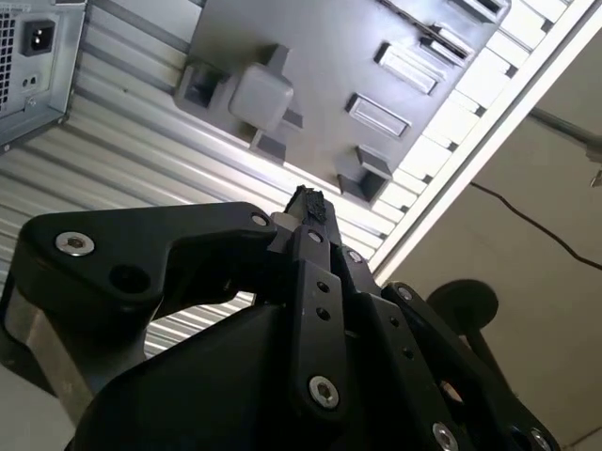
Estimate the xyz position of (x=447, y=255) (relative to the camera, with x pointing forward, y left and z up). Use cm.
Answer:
(143.1, -56.8, -11.8)

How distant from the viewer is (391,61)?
0.308 metres

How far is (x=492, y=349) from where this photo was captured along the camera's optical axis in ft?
5.703

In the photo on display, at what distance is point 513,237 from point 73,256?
5.152ft

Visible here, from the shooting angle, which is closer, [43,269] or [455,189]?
[43,269]

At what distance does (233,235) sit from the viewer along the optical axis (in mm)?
97

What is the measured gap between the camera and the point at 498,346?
1.722 meters

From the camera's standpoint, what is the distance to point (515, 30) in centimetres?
30.7

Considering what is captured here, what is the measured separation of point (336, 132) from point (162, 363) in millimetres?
310

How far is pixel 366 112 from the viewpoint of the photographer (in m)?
0.331

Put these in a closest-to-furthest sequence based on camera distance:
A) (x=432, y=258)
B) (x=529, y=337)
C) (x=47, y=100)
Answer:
(x=47, y=100)
(x=432, y=258)
(x=529, y=337)

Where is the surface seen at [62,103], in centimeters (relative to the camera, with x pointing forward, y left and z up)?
(32.9, 21.2, 10.8)

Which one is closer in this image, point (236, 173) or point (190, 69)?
point (190, 69)

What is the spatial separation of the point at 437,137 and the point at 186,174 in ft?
0.821

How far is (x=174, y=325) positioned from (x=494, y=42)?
466mm

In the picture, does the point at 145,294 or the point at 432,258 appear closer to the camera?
the point at 145,294

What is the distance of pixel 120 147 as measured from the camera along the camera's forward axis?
0.361 metres

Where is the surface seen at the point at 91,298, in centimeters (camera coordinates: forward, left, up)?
(6.3, 3.5, -1.3)

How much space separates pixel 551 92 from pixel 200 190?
3.881 ft

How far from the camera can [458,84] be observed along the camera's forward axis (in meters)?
0.329

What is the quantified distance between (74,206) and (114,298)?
0.392m

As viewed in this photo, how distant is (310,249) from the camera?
0.110m

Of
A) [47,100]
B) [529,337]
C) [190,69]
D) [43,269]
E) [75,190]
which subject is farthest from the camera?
[529,337]
